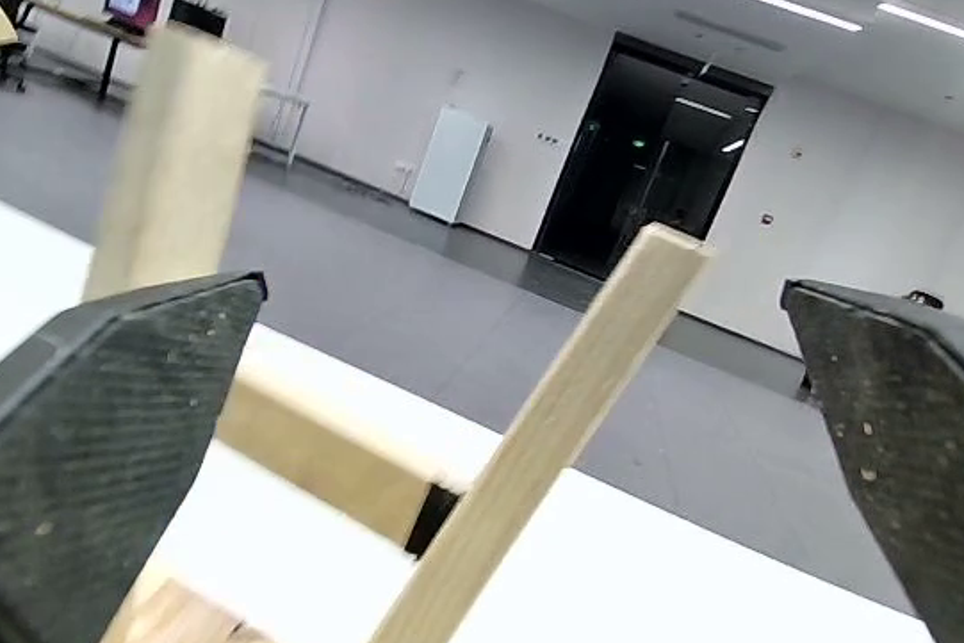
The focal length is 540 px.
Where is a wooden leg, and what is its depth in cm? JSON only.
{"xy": [631, 310], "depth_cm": 13.8}
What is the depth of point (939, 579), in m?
0.069
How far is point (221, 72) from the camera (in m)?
0.144
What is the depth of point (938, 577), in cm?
6.9
